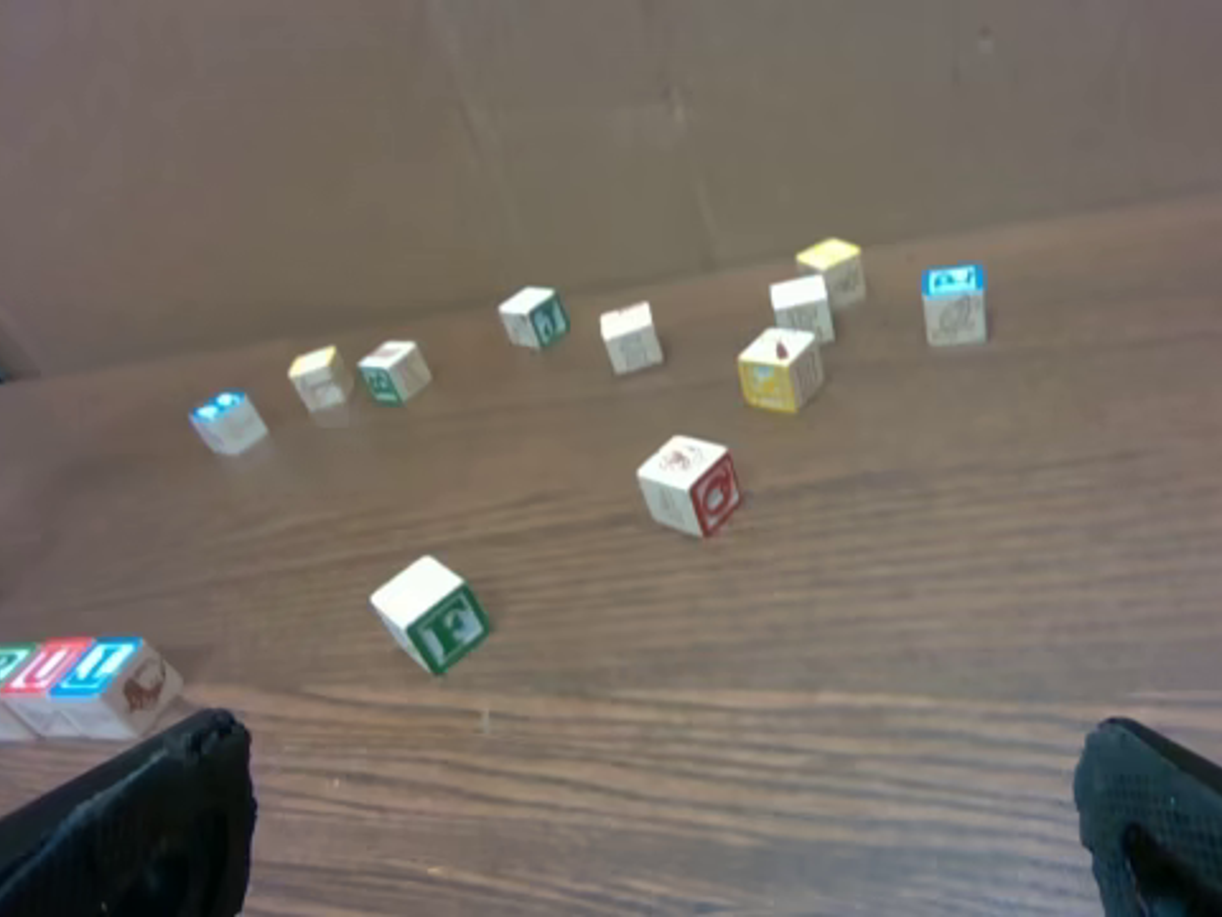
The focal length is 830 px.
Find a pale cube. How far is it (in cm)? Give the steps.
Location: (428, 610)
Edge pixels: (402, 574), (463, 655)
Apparent span = sqrt((463 - 402)^2 + (655 - 574)^2) = 101 px
Physical span ≈ 4.1 cm
Distance from the camera = focal length * physical span / apparent span = 830 * 4.1 / 101 = 33.7 cm
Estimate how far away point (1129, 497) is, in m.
0.312
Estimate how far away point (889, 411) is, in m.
0.397
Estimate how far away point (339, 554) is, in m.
0.422
